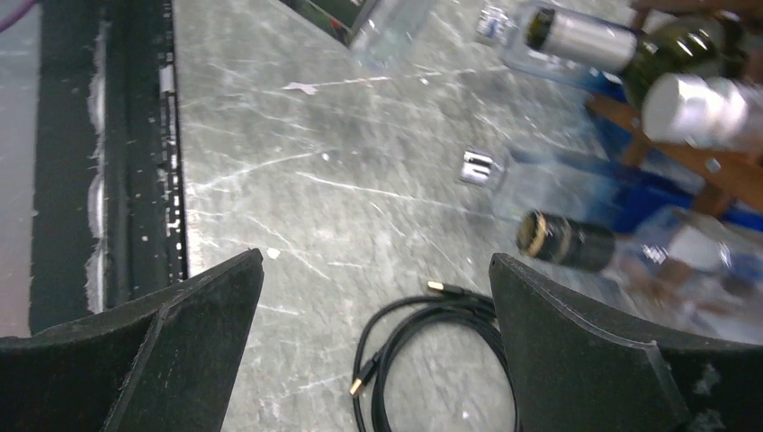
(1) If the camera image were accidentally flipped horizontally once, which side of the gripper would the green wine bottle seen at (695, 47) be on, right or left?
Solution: left
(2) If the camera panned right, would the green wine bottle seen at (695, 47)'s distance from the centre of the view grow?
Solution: no
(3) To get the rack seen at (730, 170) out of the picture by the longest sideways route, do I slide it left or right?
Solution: left
